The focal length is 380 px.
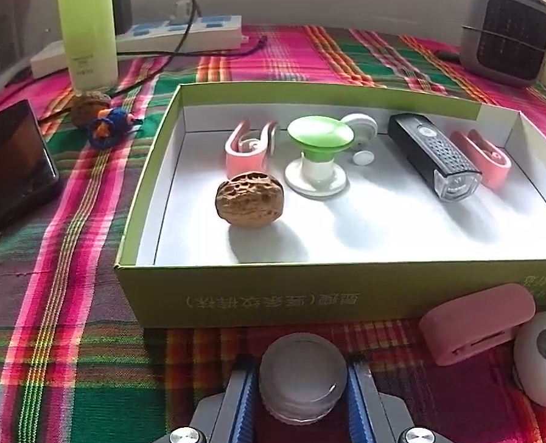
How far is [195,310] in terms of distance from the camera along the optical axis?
12.6cm

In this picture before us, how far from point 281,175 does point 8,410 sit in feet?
0.572

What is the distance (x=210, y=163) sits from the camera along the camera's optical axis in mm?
211

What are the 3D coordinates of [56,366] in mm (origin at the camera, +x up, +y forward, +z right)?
(-53, 121, -86)

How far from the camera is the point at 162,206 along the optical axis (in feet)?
0.570

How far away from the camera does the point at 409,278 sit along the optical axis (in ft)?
0.391

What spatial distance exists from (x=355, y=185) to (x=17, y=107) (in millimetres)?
286

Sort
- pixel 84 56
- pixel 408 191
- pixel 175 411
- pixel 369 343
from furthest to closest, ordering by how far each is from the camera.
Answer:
pixel 84 56 → pixel 408 191 → pixel 369 343 → pixel 175 411

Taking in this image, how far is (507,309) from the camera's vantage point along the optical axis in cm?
11.8

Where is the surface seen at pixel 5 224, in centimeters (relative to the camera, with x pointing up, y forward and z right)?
(0.4, 17.7, -15.4)

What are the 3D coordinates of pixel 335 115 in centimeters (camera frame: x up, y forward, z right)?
(6.9, 23.3, 3.9)

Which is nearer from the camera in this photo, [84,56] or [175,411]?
[175,411]

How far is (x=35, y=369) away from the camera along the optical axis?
0.390ft

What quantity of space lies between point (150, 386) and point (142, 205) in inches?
2.70

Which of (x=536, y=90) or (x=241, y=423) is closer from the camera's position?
(x=241, y=423)

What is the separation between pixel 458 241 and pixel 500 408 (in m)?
0.088

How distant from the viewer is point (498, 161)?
0.687ft

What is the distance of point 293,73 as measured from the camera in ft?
1.080

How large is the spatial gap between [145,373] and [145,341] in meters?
0.013

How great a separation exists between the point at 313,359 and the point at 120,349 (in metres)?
0.073

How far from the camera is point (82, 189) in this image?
0.200 m

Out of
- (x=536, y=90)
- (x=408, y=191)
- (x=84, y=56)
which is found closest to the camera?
(x=408, y=191)

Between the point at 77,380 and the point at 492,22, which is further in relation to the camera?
the point at 492,22
